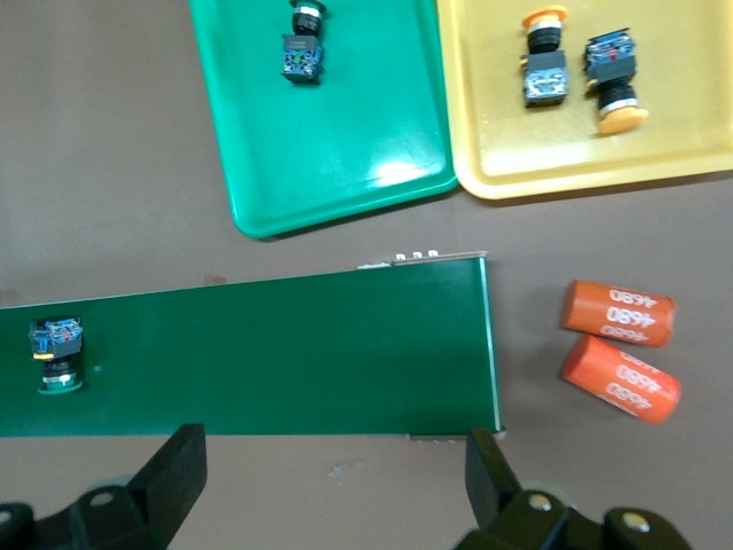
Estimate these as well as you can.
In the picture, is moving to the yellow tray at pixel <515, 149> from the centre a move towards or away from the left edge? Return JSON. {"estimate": "away from"}
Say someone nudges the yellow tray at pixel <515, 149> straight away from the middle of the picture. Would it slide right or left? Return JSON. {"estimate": "right"}
